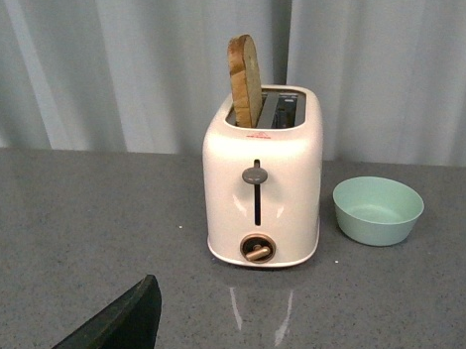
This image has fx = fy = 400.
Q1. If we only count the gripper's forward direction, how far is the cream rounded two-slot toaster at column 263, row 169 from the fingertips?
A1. 269 mm

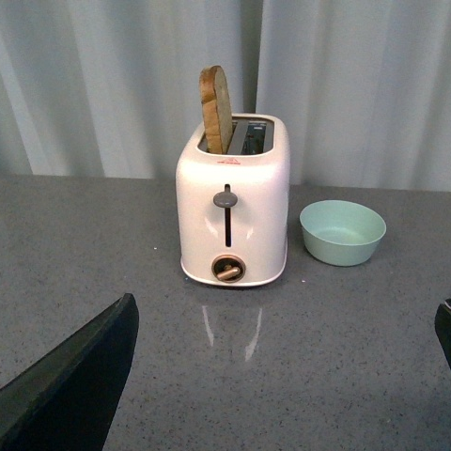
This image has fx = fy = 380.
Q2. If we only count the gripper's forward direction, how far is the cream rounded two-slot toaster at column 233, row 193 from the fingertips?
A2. 270 mm

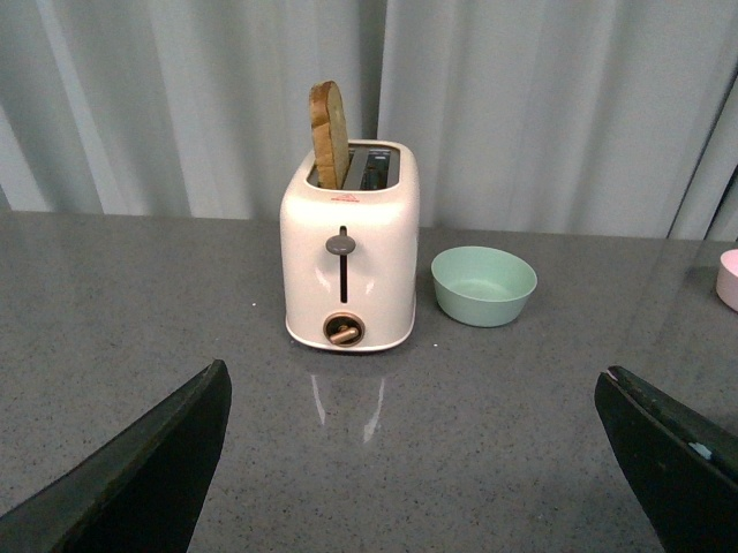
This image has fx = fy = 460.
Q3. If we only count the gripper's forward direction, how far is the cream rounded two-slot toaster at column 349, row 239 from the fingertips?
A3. 265 mm

